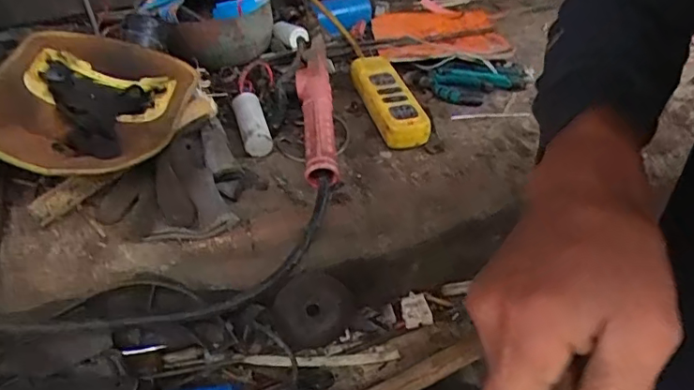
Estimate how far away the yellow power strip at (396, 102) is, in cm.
72.7
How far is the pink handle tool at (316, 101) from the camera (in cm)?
71.5
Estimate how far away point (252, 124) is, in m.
0.681
